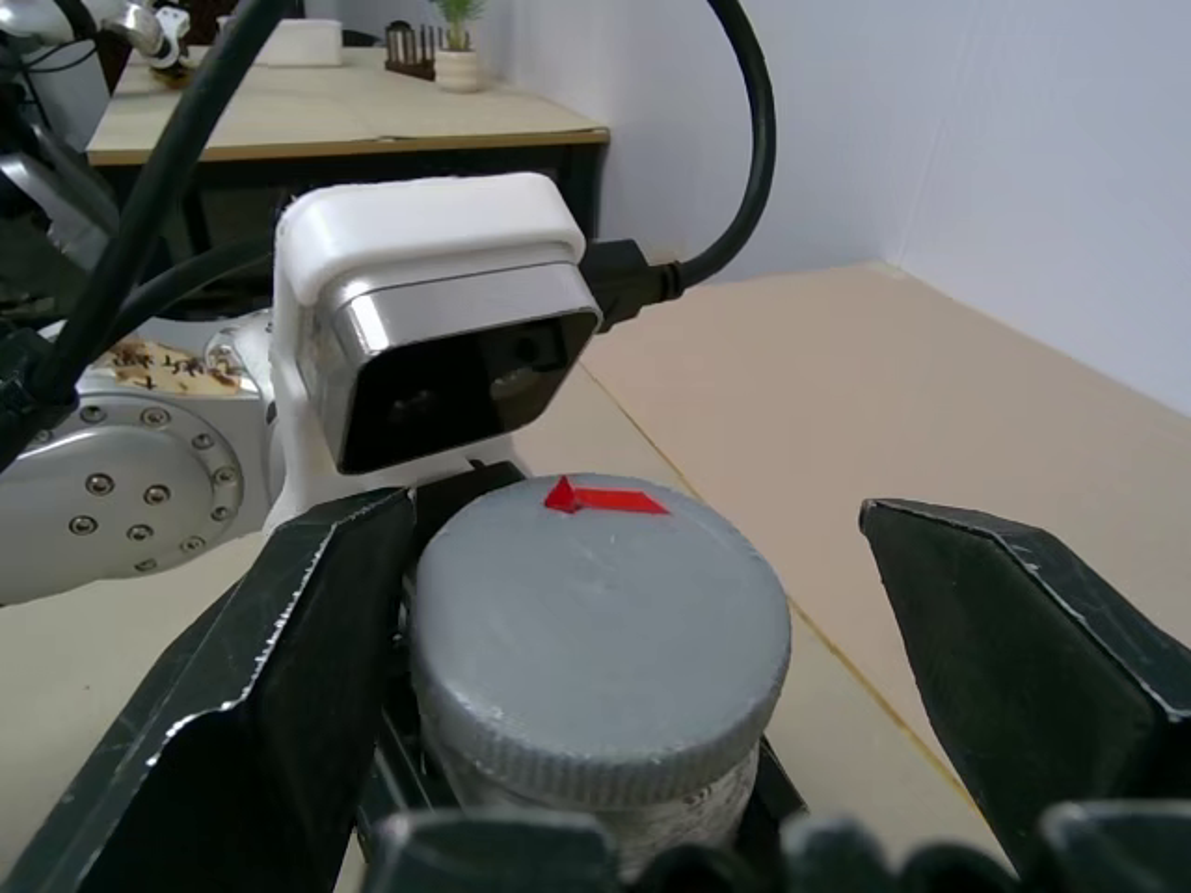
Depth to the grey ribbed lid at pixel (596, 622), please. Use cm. 8.0
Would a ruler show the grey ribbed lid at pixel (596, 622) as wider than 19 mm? Yes.
